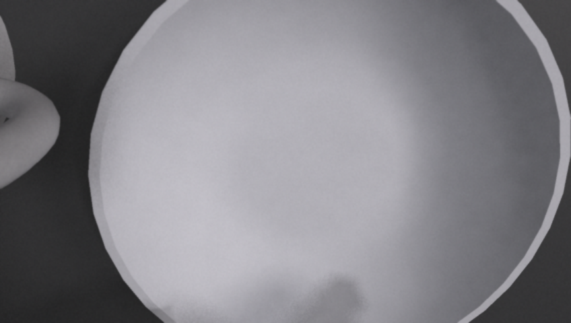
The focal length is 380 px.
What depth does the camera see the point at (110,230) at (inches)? 4.5 inches
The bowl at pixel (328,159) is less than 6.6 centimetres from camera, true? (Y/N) N
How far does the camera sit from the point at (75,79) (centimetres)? 12.8 centimetres
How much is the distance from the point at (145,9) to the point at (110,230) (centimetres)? 7.0 centimetres
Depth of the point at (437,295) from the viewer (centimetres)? 14.2 centimetres
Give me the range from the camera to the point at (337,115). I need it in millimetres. 134 millimetres
